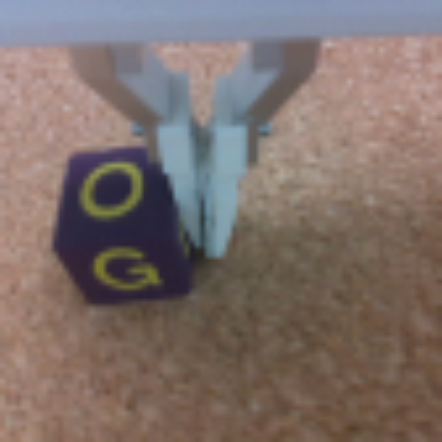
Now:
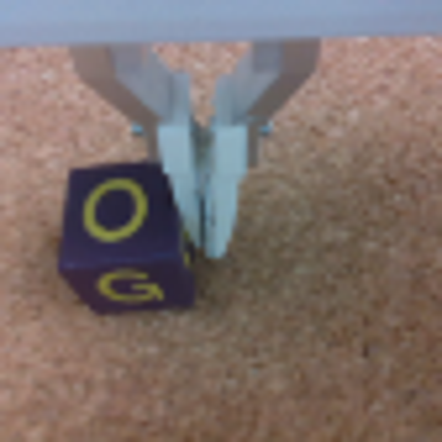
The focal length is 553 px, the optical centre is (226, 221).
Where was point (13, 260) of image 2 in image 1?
out of view
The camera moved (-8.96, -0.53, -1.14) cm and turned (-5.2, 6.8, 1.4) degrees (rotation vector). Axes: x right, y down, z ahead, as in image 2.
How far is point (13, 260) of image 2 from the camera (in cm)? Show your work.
In image 1: out of view, so can't triangulate
Estimated depth ≈ 20.0 cm
